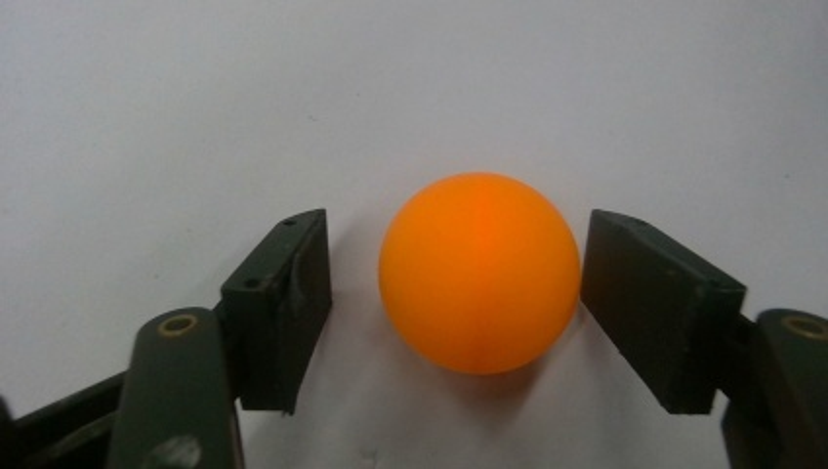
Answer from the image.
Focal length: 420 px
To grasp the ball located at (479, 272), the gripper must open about 4 cm.
